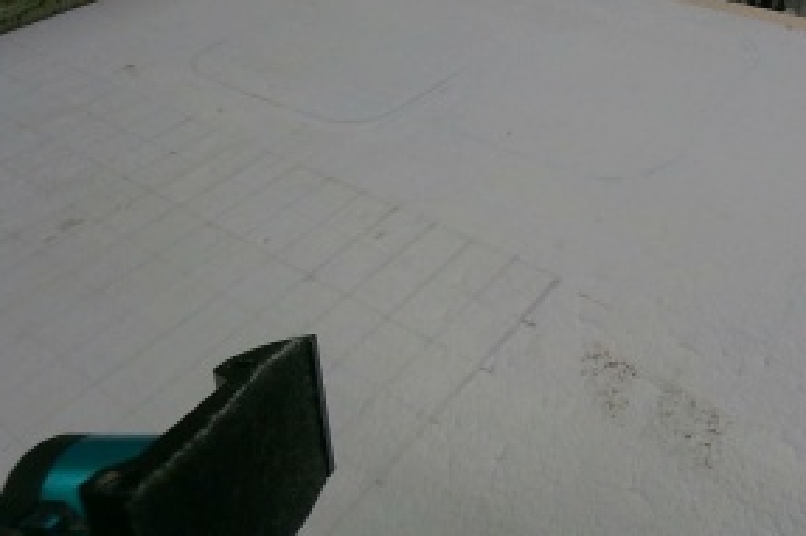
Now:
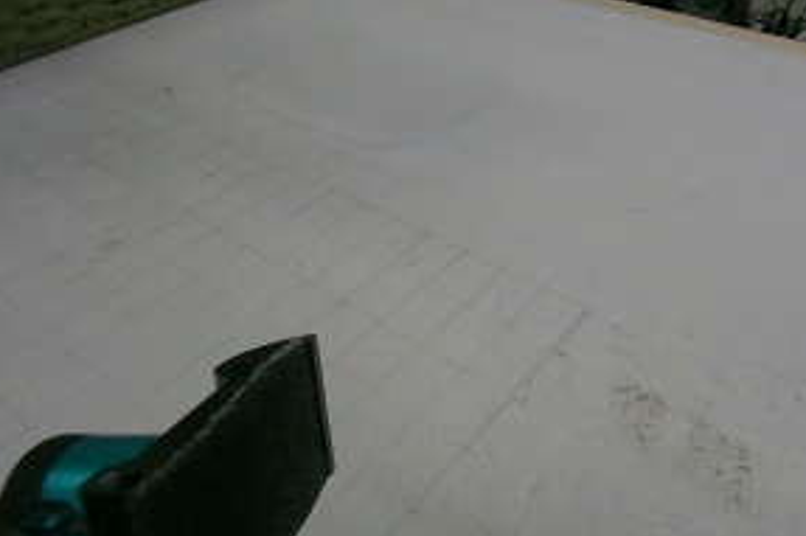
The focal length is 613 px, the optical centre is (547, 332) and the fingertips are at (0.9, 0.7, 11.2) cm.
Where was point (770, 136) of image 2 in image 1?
[744, 104]
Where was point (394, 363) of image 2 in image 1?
[360, 335]
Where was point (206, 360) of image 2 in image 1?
[170, 339]
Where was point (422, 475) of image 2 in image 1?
[388, 445]
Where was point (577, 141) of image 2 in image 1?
[548, 112]
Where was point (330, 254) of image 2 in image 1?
[297, 229]
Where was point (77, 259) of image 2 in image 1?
[34, 239]
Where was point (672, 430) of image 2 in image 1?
[641, 396]
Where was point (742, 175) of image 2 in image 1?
[715, 143]
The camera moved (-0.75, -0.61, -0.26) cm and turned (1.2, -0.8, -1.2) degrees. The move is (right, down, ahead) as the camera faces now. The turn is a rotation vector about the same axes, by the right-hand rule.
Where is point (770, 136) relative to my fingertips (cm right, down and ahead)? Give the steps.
In image 1: (744, 104)
Lens distortion: small
Corrected for the turn = (744, 104) rotated by (-1.2, 0.8, 1.2) degrees = (757, 122)
Disparity in y = 122 - 136 = -14 px
Pixels from centre = 122 - 332 = -210 px
Depth = (focal length · move down - pixels from centre · move ahead) / disparity = (613 · (-0.61) - (-210) · (-0.26)) / (-14) = (-373.93 - 54.6) / (-14) = -428.53 / (-14) = 30.6 cm
Right of the camera ≈ 11.3 cm
Down from the camera ≈ -9.9 cm
From the fingertips = (right, down, depth) - fingertips = (11.3, -9.9, 30.6) - (0.9, 0.7, 11.2) = (10.4, -10.6, 19.4) cm
Between the fingers? no
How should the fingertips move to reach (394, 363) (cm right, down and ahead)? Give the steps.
In image 1: (360, 335)
Lens distortion: small
Corrected for the turn = (360, 335) rotated by (-1.2, 0.8, 1.2) degrees = (369, 344)
Disparity in x = 369 - 394 = -25 px
Pixels from centre = 369 - 547 = -178 px
Depth = (focal length · move right - pixels from centre · move ahead) / disparity = (613 · (-0.75) - (-178) · (-0.26)) / (-25) = (-459.75 - 46.28) / (-25) = -506.03 / (-25) = 20.2 cm
Right of the camera = (x - centre x) · depth / focal length = (394 - 547) · 20.2 / 613 = -5.0 cm
Down from the camera = (y - centre y) · depth / focal length = (363 - 332) · 20.2 / 613 = 1.0 cm
From the fingertips = (right, down, depth) - fingertips = (-5.0, 1.0, 20.2) - (0.9, 0.7, 11.2) = (-5.9, 0.3, 9.0) cm
Between the fingers? no
